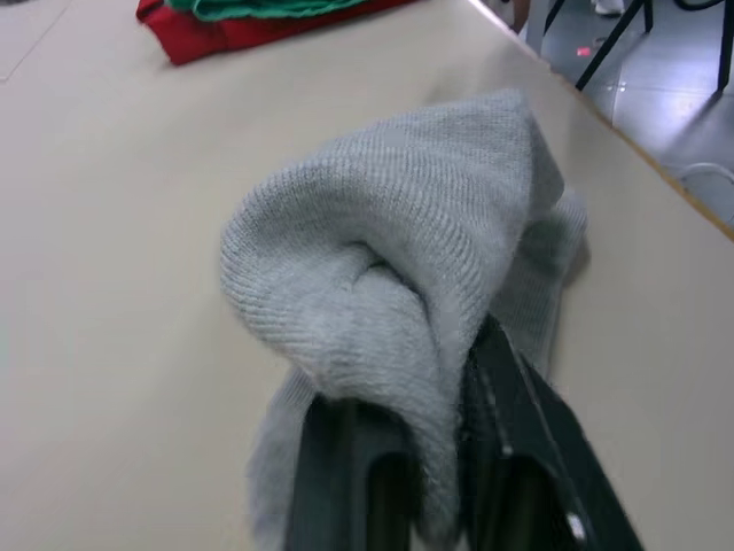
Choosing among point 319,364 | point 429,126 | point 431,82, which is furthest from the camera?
point 431,82

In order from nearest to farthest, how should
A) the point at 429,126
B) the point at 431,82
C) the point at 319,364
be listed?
1. the point at 319,364
2. the point at 429,126
3. the point at 431,82

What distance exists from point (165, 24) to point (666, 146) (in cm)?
113.4

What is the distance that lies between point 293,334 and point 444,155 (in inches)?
1.99

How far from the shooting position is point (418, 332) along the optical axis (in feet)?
0.215

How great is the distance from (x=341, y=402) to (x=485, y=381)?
0.066ft

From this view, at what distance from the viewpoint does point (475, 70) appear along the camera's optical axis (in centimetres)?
31.1

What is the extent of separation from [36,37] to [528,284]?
0.632 meters

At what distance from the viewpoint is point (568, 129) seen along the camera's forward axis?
246 millimetres

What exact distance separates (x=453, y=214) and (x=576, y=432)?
37 mm

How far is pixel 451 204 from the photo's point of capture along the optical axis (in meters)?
0.076

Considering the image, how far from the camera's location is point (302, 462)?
5.5 centimetres

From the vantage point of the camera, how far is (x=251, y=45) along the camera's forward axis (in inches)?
14.61

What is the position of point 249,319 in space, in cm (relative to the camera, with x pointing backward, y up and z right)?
(-7.1, -0.7, -1.8)

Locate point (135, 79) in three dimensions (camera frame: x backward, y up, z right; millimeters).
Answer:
(-391, 169, -201)

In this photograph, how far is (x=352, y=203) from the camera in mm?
75

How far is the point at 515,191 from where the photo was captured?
0.351ft

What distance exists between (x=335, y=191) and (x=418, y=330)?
2.7 centimetres

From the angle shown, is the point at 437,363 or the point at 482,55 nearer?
the point at 437,363

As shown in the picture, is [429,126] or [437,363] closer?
[437,363]

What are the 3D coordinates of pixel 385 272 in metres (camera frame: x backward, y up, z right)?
(-0.077, 0.000, 0.003)

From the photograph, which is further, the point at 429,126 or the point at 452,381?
the point at 429,126

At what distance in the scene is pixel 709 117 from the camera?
1.105 m
